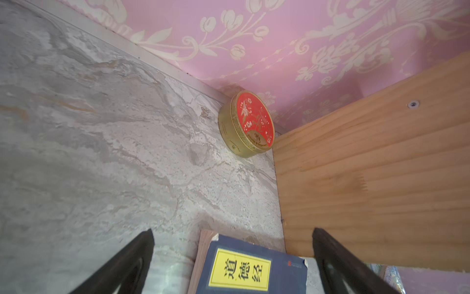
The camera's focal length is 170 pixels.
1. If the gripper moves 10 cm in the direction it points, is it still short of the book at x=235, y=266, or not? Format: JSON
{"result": false}
